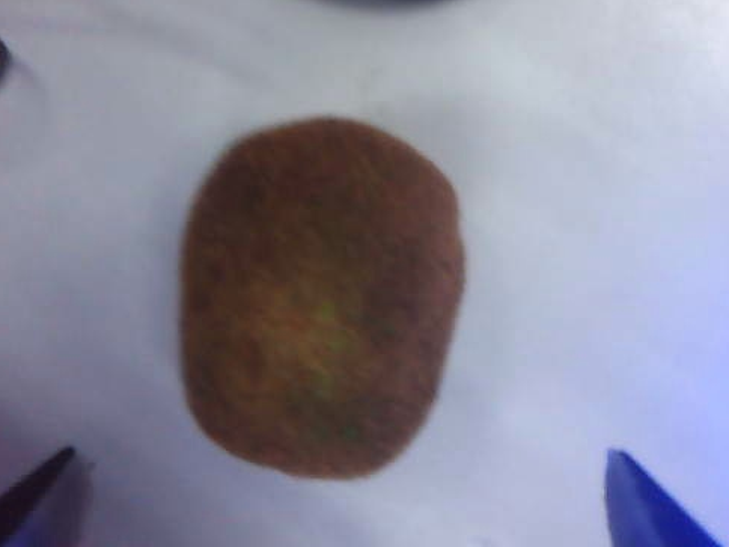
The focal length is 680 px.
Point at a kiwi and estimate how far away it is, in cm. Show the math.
Pixel: (321, 296)
Edge pixels: (272, 468), (358, 123)
Size in the image = √((358 - 272)² + (468 - 123)²) = 356 px
True size ≈ 6.6 cm
Depth = focal length · true size / size in the image = 680 · 6.6 / 356 = 12.6 cm
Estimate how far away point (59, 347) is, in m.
0.18
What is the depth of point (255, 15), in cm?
16.3
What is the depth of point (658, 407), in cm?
16.3
